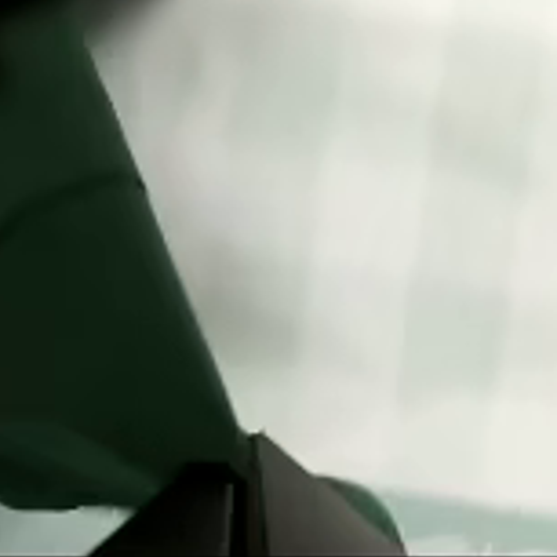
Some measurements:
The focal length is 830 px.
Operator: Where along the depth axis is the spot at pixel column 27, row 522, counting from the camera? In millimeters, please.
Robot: 318 mm.
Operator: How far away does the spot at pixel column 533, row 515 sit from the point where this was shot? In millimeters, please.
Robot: 335 mm.
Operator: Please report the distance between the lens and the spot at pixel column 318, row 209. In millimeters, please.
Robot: 338 mm.
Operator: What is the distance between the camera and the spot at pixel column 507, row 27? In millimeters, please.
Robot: 347 mm.
